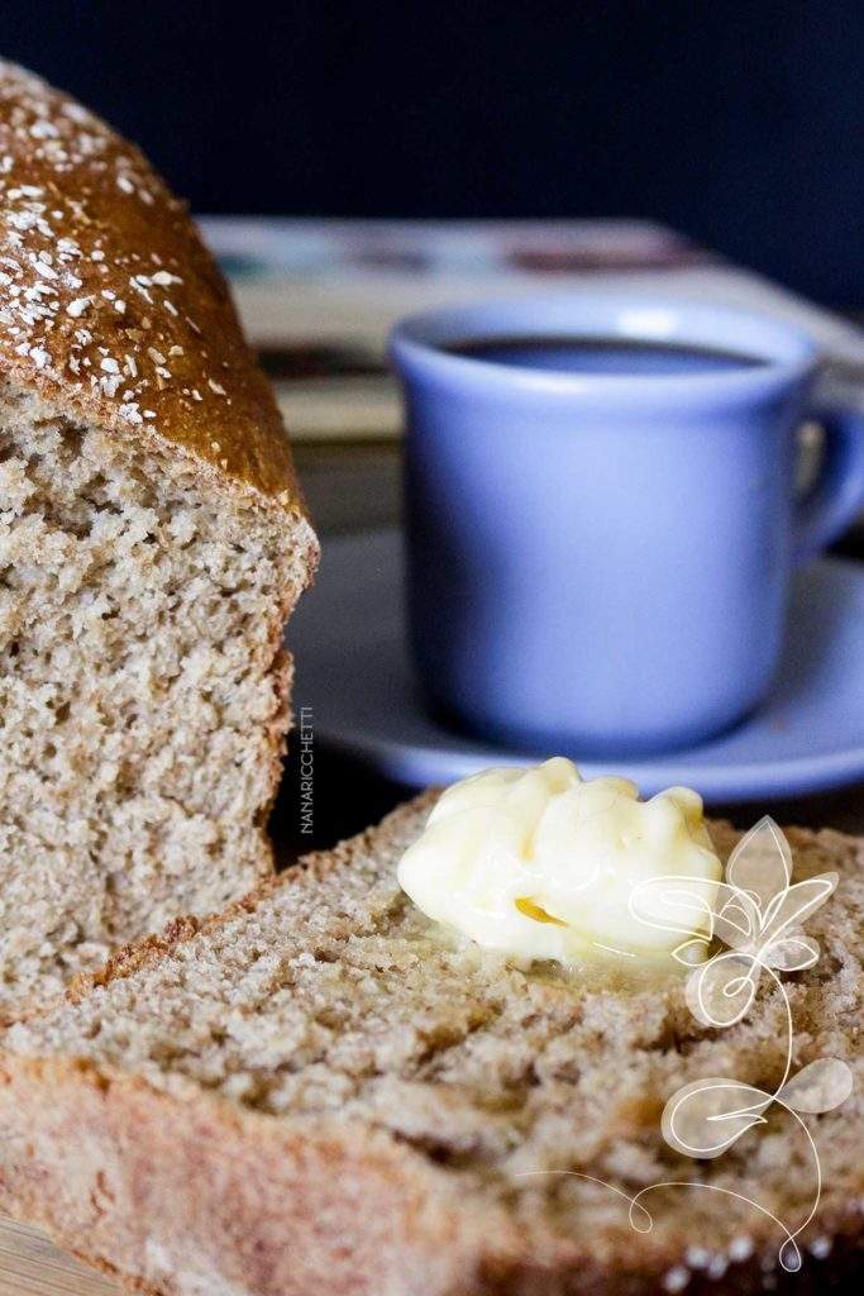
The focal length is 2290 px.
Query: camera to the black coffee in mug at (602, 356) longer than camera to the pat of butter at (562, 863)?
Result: Yep.
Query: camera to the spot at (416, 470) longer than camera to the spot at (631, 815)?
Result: Yep.
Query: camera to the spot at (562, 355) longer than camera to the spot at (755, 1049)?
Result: Yep.
